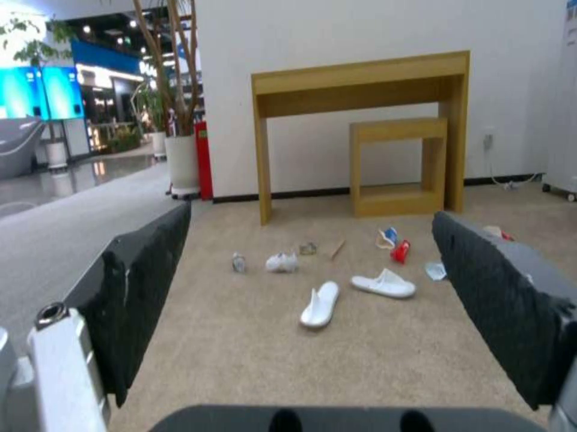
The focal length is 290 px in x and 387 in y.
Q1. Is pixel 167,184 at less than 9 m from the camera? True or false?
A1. True

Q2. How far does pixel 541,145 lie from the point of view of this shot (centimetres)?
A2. 234.1

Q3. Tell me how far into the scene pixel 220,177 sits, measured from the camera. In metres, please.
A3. 2.598

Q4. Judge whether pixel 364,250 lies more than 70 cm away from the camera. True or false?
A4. True

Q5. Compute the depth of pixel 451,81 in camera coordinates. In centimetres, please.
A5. 187.6

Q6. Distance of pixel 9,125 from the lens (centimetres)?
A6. 576.0

